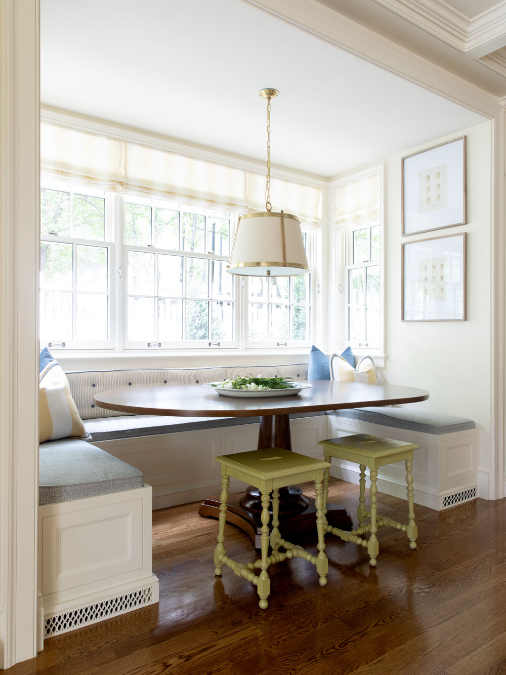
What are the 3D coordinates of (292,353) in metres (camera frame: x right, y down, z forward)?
(0.36, 0.15, 4.46)

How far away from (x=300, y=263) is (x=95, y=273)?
5.31ft

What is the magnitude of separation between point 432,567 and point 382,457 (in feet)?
1.75

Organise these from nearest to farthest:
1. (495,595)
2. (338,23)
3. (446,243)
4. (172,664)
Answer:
(172,664) < (495,595) < (338,23) < (446,243)

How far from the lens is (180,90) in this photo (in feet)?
10.0

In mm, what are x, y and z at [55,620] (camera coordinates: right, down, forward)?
(-693, 995, 1721)

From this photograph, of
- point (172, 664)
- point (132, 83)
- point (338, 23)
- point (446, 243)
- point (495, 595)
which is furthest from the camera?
point (446, 243)

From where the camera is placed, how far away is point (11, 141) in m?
1.57

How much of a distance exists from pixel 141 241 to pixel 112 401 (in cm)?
188

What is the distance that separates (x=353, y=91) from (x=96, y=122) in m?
1.76

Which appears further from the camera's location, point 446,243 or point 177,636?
point 446,243

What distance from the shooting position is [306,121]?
351cm

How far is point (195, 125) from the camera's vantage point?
357cm

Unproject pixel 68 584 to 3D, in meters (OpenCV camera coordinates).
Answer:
(-0.66, 0.88, 1.74)

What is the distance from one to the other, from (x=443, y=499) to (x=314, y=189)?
2956 mm

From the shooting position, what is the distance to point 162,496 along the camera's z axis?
10.0 ft

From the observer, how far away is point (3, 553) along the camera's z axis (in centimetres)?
157

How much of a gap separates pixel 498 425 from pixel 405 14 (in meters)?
2.54

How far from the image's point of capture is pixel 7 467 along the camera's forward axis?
1562 mm

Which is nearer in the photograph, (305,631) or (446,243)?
(305,631)

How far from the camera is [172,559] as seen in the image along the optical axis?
2.34m

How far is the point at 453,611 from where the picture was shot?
1887 millimetres

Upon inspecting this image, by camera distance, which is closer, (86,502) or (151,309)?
(86,502)
